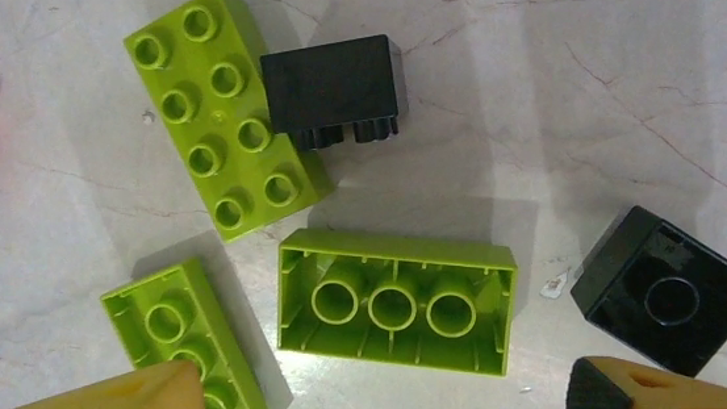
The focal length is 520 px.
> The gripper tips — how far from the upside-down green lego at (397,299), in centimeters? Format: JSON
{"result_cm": 5.9}
